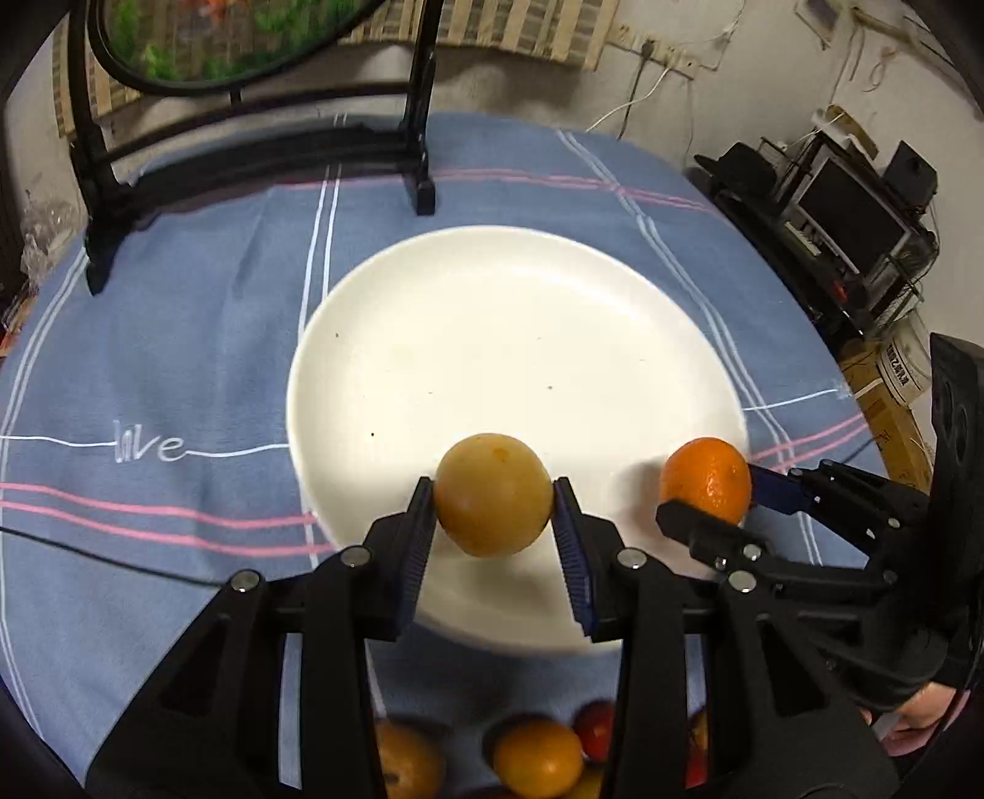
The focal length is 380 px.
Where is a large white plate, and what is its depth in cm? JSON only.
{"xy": [492, 320], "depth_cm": 23.2}
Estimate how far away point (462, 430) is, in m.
0.191
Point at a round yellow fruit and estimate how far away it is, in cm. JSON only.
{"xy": [493, 495], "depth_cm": 9.8}
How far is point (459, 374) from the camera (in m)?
0.209
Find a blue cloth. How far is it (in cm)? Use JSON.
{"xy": [184, 343], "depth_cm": 18.4}
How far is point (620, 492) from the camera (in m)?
0.188
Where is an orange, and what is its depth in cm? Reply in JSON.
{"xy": [706, 480], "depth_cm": 13.7}
